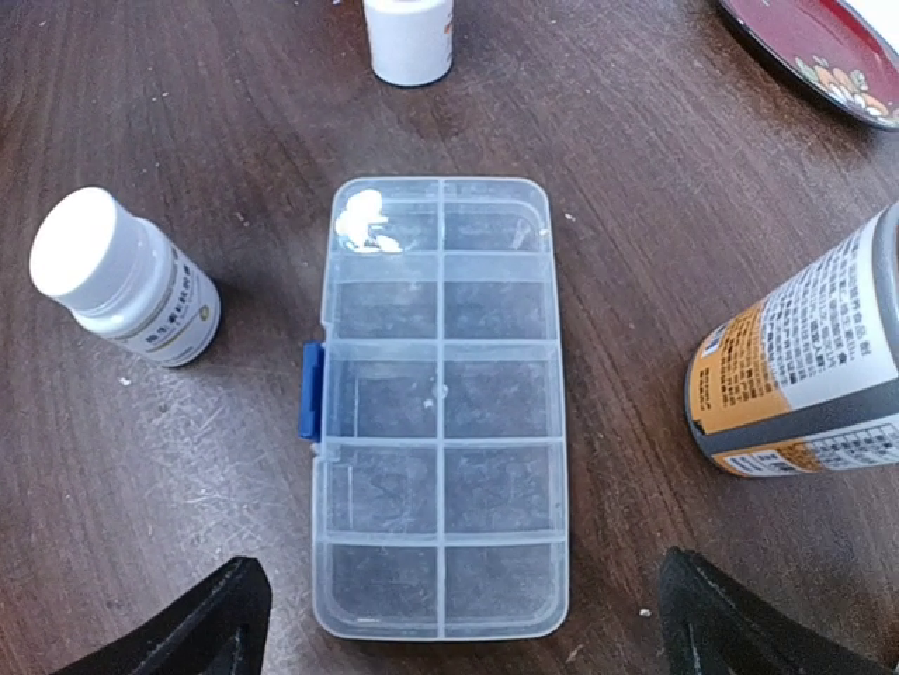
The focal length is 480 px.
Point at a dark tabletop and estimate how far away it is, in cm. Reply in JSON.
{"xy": [169, 464], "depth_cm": 12.7}
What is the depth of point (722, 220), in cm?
16.0
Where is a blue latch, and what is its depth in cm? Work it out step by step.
Position in the image: (311, 391)
Edges: (309, 440), (313, 342)
Size in pixels = sqrt((313 - 309)^2 + (440 - 342)^2) = 98 px
Physical size: about 2.7 cm
Distance = focal length * physical size / size in pixels = 480 * 2.7 / 98 = 13.2 cm
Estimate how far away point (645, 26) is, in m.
0.20
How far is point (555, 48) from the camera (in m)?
0.18
